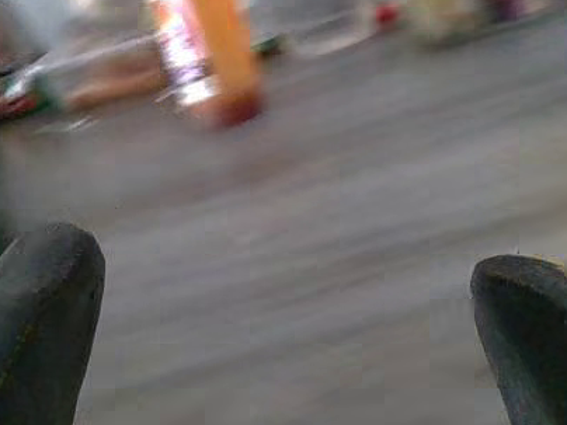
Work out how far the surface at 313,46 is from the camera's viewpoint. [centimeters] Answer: The camera is 46.6cm from the surface at 313,46.
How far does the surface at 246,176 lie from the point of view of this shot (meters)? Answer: Maybe 0.301m.
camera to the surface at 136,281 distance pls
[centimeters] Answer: Somewhere near 23.7cm.
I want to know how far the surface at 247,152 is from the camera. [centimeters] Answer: It's roughly 32.9cm from the lens.
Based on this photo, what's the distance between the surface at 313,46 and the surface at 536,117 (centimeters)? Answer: Roughly 22.9cm in a straight line.
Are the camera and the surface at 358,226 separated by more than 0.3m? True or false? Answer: False.
